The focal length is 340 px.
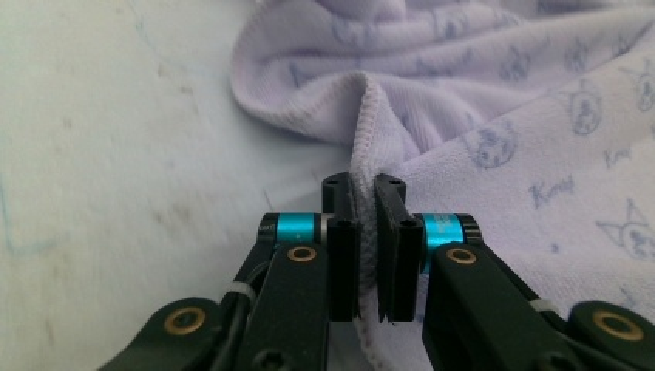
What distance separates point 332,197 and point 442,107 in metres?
0.08

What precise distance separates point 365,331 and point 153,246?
6.5 cm

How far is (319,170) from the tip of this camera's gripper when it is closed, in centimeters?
2.0

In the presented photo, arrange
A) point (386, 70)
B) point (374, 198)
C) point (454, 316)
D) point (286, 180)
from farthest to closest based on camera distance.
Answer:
point (386, 70)
point (286, 180)
point (374, 198)
point (454, 316)

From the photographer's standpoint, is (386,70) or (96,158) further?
(386,70)

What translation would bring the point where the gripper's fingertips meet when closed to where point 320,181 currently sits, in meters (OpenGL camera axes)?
(-0.012, 0.009, -0.009)

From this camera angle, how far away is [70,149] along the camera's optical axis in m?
0.11

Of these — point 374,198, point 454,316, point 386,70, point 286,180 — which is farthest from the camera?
point 386,70

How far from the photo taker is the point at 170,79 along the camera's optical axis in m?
0.13

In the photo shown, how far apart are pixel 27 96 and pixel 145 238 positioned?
7.1 centimetres

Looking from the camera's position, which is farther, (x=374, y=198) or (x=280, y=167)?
(x=280, y=167)

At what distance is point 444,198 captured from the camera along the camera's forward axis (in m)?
0.12

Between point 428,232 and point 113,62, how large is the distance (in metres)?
0.14

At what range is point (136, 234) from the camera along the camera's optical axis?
0.10 metres

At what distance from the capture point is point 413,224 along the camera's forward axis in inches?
3.06

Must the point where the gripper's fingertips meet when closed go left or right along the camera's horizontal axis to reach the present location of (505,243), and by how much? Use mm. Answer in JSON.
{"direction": "right", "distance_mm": 52}

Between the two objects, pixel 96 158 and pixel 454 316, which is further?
pixel 96 158

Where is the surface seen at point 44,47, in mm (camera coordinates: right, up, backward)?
(-110, 54, -129)

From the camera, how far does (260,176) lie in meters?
0.12

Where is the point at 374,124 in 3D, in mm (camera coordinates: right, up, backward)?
(15, 19, -105)

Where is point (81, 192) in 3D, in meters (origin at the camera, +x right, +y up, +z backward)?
(-0.076, -0.002, -0.103)

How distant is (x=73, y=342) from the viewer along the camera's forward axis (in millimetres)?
83

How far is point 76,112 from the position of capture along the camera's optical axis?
4.62 inches

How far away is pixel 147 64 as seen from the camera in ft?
0.44

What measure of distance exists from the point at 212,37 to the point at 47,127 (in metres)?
0.07

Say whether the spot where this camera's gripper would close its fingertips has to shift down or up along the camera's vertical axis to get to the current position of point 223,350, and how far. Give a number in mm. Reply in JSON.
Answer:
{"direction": "down", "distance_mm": 19}
